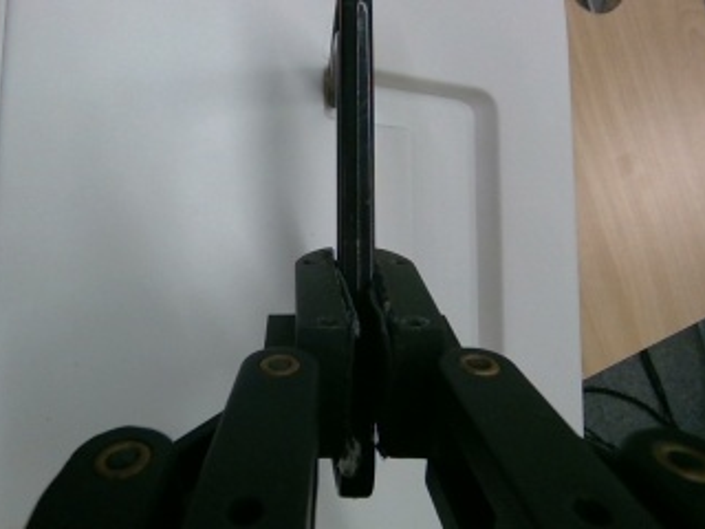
Q: Which is closer: the point at x=501, y=375, the point at x=591, y=219?
A: point at x=501, y=375
Q: Which is closer: the point at x=465, y=378, the point at x=611, y=173?
A: point at x=465, y=378
Q: Which is closer: the point at x=677, y=415, the point at x=593, y=91?
A: point at x=593, y=91
Q: From where this photo was taken, how far away is the point at x=609, y=126? [mm]
A: 339
